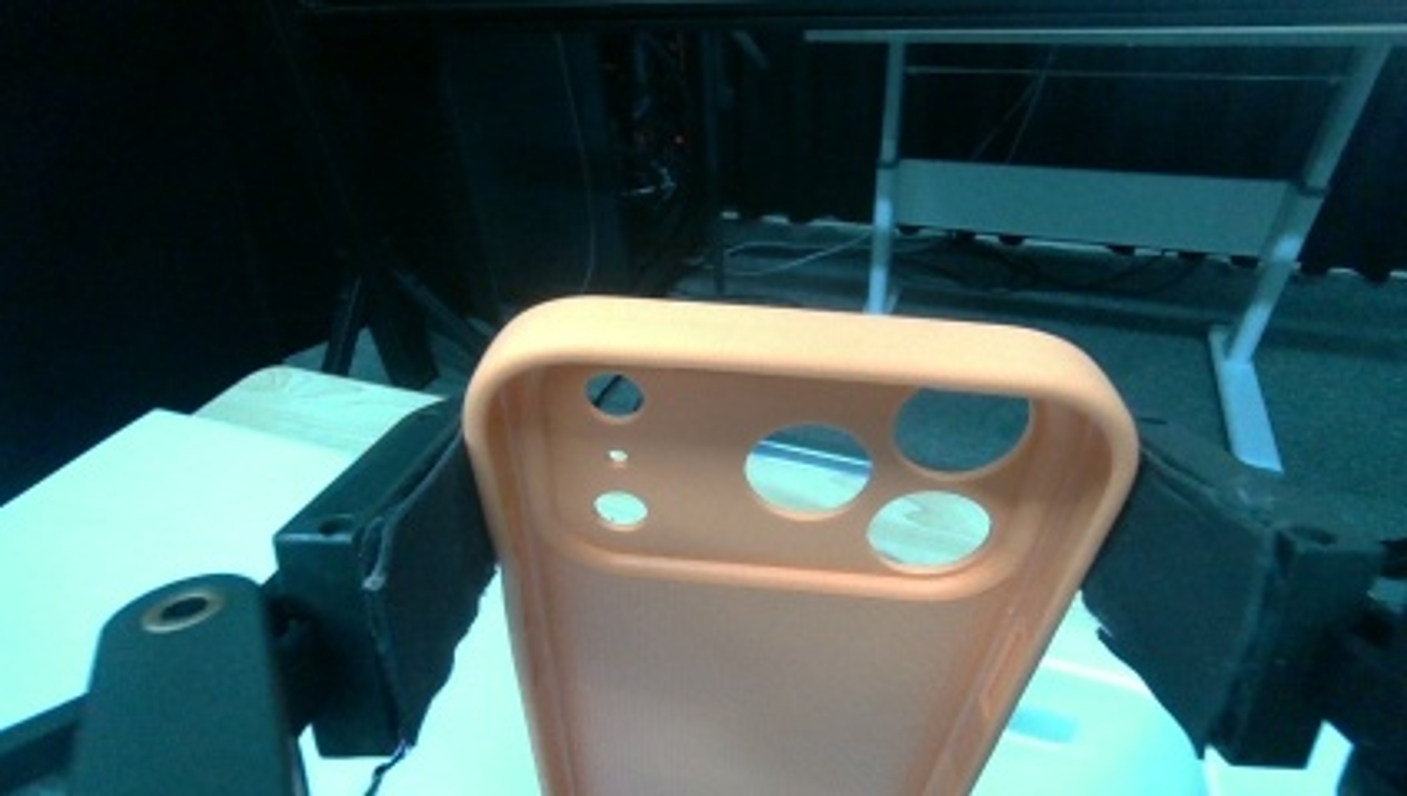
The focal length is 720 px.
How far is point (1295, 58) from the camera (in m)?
1.447
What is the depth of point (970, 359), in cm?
7.2
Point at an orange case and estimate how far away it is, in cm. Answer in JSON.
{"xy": [754, 661], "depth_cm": 10.1}
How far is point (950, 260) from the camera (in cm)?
196.8
